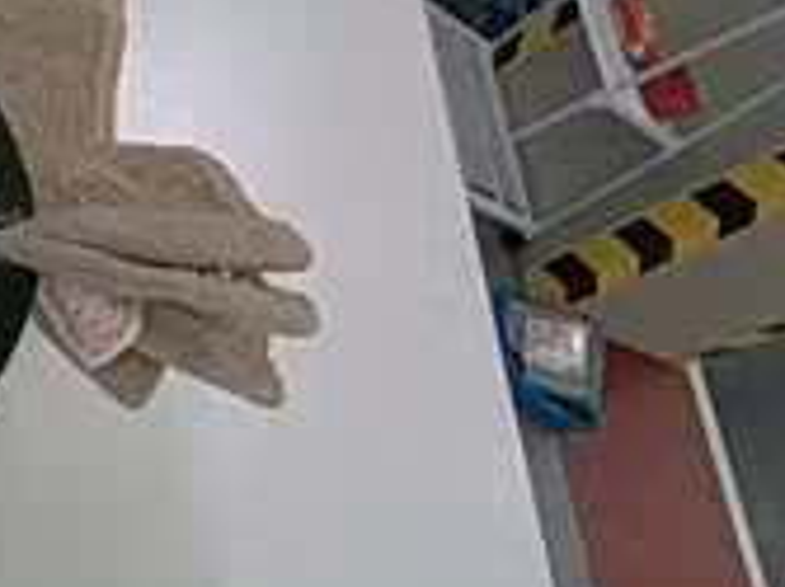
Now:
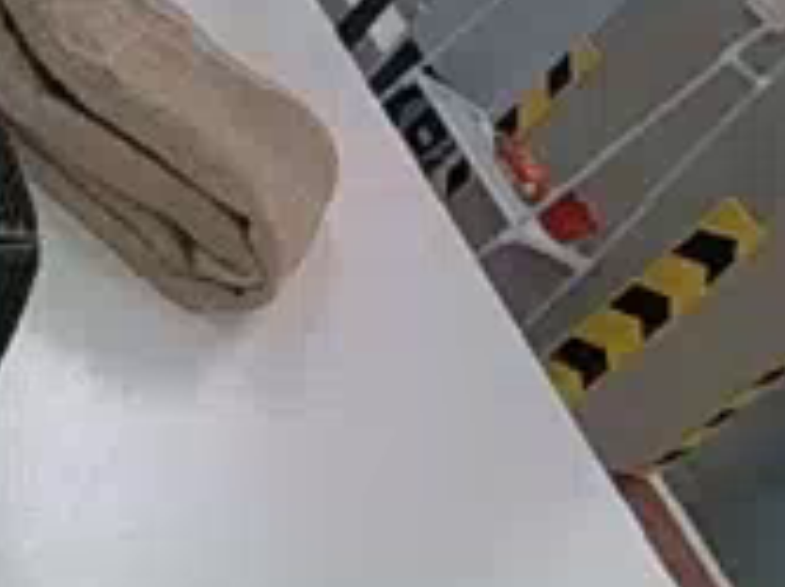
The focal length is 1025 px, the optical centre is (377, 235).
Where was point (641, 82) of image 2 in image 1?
out of view
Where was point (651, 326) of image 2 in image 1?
[729, 226]
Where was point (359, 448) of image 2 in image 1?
[152, 579]
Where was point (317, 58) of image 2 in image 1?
out of view
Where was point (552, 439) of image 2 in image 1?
[482, 519]
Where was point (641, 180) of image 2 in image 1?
[765, 69]
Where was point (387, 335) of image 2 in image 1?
[280, 372]
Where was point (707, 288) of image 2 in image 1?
out of view
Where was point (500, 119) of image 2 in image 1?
out of view
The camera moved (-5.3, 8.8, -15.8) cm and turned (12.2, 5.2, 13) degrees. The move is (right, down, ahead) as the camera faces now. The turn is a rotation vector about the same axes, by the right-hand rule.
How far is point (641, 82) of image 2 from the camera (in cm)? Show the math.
Same point in image 1: out of view, so can't triangulate
Depth by eye ~ 245.1 cm
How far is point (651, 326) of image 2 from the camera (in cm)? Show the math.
Same point in image 1: (729, 226)
Lens distortion: small
Without the rotation = (729, 226) rotated by (-12.2, -5.2, -13) degrees = (646, 374)
Parallax in y = 374 - 326 = 48 px
Pixels from centre = 374 - 235 = 139 px
Depth = (focal length * move down - pixels from centre * move ahead) / parallax = (1025 * 8.8 - 139 * (-15.8)) / 48 = (9020 - (-2196.2)) / 48 = 11216.2 / 48 = 233.7 cm
